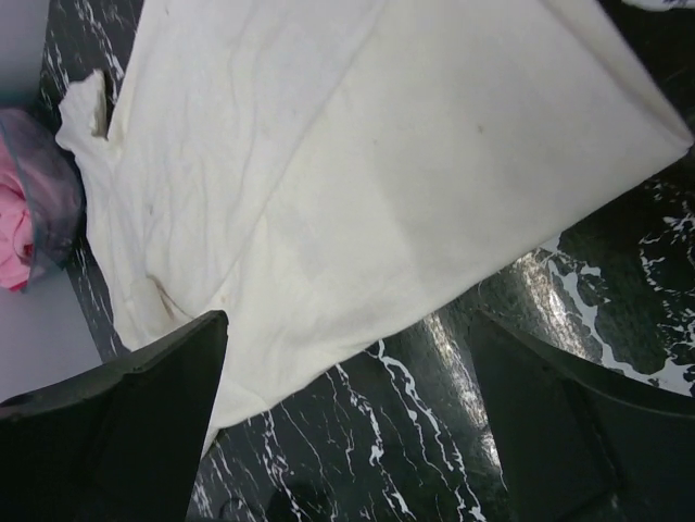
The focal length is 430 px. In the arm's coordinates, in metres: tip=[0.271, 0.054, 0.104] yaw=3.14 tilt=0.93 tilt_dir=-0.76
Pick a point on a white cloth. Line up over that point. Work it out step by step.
White cloth: pixel (481, 124)
Where the gripper would land: (479, 264)
Gap right in the image ≈ -0.003 m
Gap up in the image ≈ 0.067 m
Image right, in the arm's axes = (cos(yaw), sin(yaw)) = (cos(3.14), sin(3.14)) = (-1.000, 0.002)
Image up, in the arm's axes = (-sin(yaw), cos(yaw)) = (-0.002, -1.000)
Move = gap right · image right + gap up · image up = -0.003 · (-1.000, 0.002) + 0.067 · (-0.002, -1.000) = (0.003, -0.067) m
Target = tip + move = (0.271, 0.054) + (0.003, -0.067) = (0.274, -0.013) m
Distance to move = √(0.003² + (-0.067)²) = 0.067 m
Lined up before the move (within 0.02 m)? 0.067 ≥ 0.02, so no
